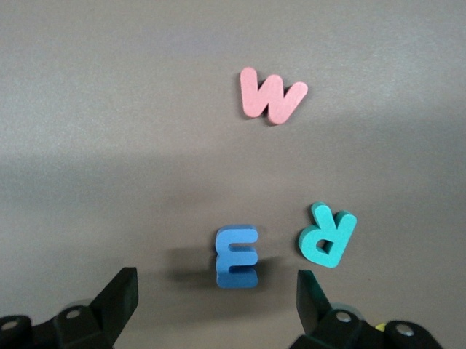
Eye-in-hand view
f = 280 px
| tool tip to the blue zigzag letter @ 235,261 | 1.8 cm |
